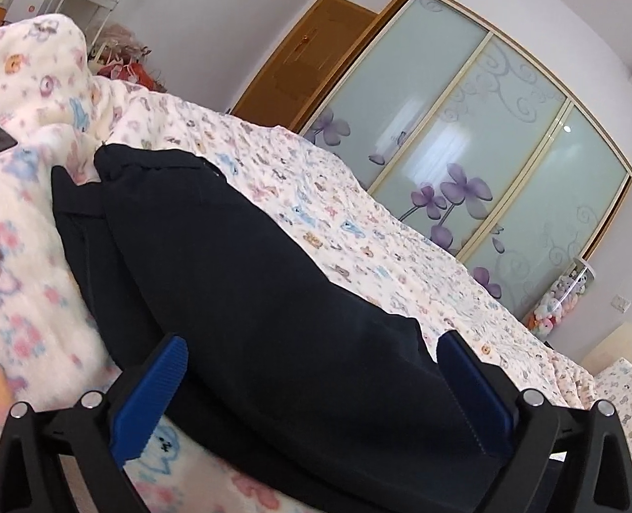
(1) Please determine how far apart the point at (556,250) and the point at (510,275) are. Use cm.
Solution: Best guess: 46.9 cm.
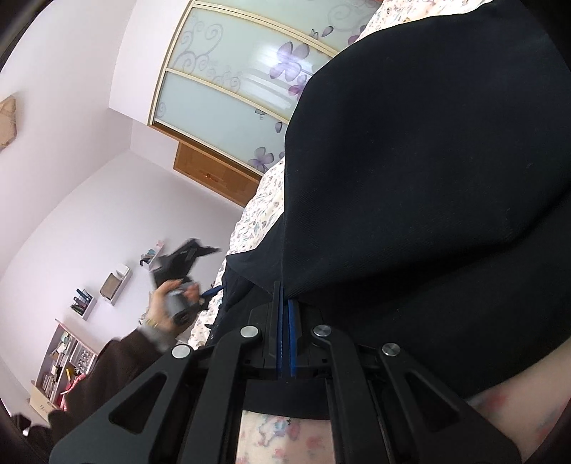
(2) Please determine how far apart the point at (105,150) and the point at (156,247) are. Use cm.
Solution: Best guess: 186.8 cm.
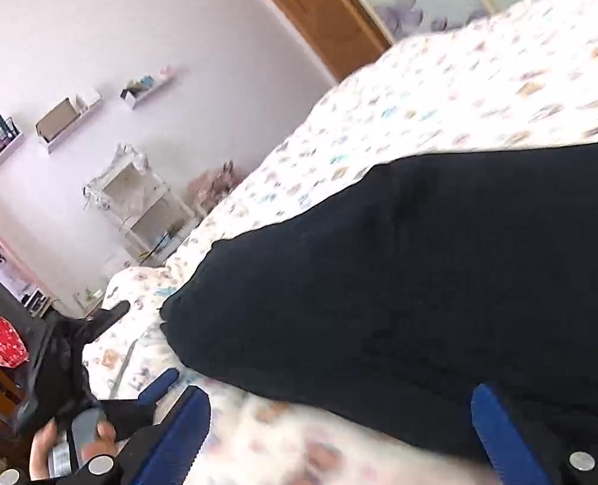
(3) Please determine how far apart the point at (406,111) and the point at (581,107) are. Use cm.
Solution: Best guess: 36.0 cm.
